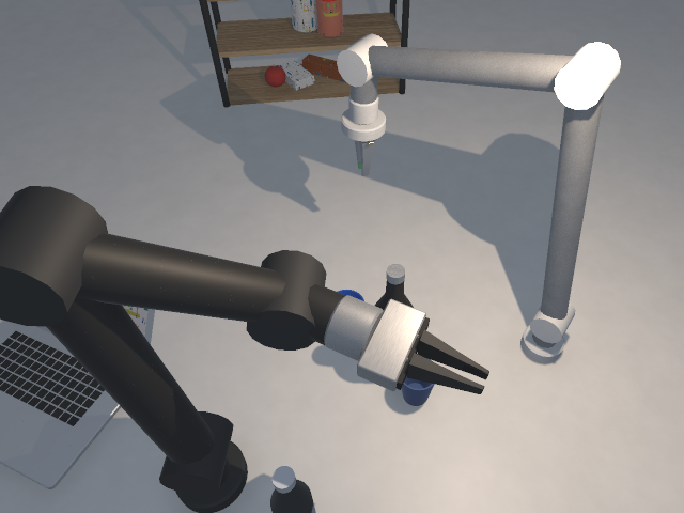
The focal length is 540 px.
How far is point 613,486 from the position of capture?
899mm

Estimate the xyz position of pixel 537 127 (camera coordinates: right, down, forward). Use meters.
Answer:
(0.602, -0.398, 1.607)

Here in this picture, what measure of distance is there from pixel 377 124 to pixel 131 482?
30.12 inches

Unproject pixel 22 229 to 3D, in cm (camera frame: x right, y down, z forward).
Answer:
(-27.6, -2.4, 48.8)

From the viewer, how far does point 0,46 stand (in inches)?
80.07

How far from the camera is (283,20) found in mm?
1738

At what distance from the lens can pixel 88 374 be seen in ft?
3.573

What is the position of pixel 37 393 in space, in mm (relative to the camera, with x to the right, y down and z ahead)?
(-575, 261, 1065)

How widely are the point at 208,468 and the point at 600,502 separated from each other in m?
0.650

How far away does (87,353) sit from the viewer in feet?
1.930

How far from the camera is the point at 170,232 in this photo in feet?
4.468

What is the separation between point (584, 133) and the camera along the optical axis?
28.24 inches

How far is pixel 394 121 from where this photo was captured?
1652mm

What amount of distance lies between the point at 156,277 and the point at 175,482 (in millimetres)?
424

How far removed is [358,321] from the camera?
0.651 metres

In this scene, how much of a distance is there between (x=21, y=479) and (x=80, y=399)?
15.4 cm
